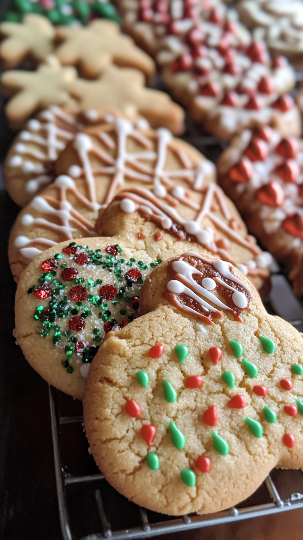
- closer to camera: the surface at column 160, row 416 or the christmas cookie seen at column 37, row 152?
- The surface at column 160, row 416.
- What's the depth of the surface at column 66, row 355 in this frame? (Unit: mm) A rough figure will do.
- 287 millimetres.
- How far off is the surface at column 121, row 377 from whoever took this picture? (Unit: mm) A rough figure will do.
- 275 millimetres.
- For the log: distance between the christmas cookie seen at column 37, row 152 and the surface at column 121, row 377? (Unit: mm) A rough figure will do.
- 143 millimetres.
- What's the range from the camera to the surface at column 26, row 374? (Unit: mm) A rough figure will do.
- 325 millimetres.
